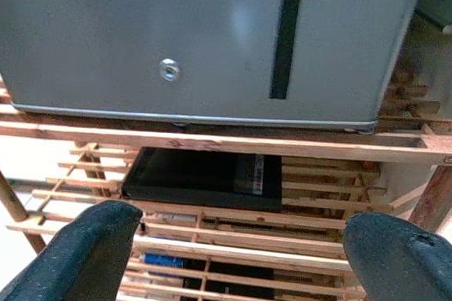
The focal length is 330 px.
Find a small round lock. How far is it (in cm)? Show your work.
Position in the image: (170, 67)
Edges: (170, 59), (170, 81)
Size in pixels = 81 - 59 = 22 px
Real size ≈ 2.1 cm
Distance = focal length · real size / size in pixels = 330 · 2.1 / 22 = 31.5 cm
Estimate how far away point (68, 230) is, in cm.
7.4
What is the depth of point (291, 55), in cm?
28.6
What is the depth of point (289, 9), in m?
0.264
